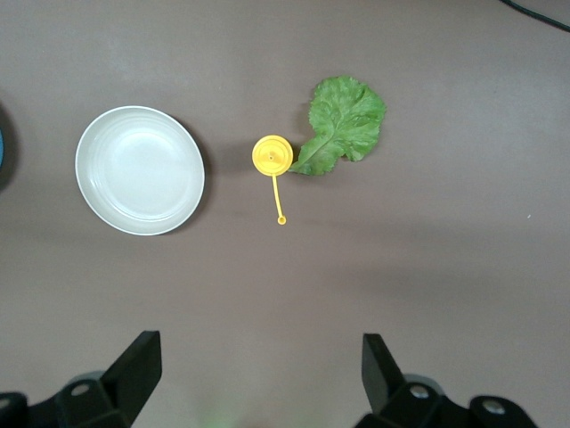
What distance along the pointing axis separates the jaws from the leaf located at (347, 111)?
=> 37.2 centimeters
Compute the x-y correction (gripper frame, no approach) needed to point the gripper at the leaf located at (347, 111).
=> right: 10.5 centimeters; up: 17.4 centimeters
